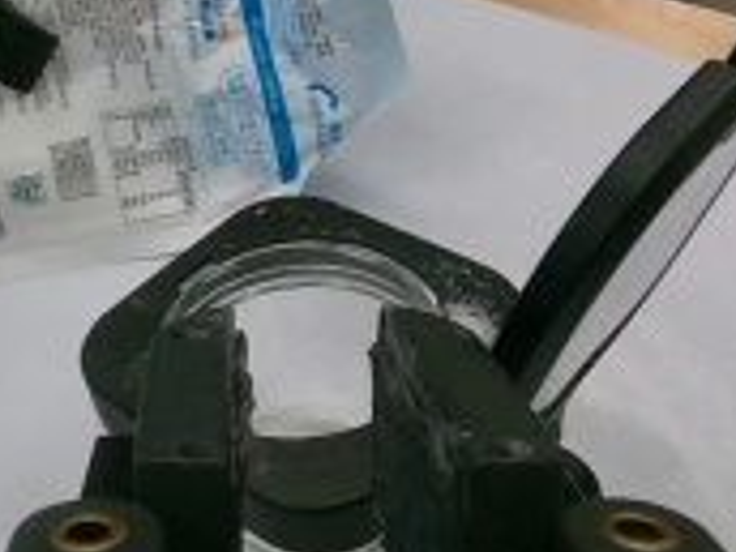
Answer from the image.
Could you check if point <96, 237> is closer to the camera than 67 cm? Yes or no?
yes
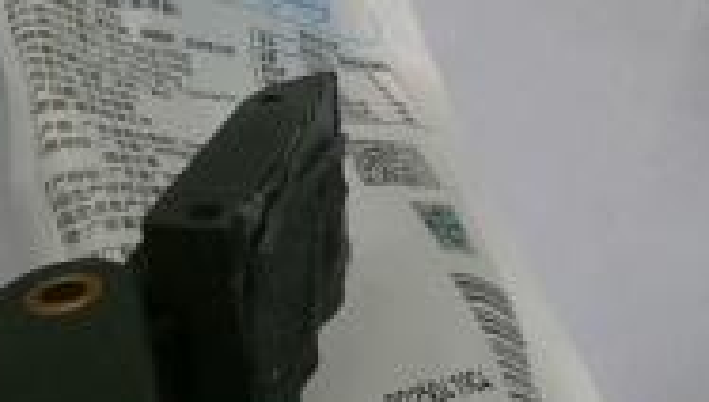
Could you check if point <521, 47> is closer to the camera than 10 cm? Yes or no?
no
